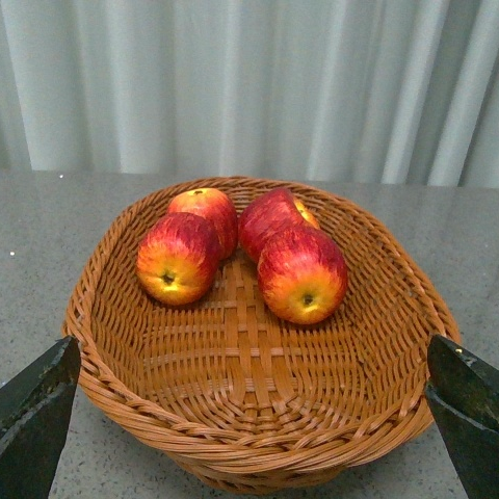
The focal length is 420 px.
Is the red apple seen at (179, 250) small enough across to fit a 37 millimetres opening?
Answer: no
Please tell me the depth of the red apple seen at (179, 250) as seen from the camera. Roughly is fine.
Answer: approx. 12 inches
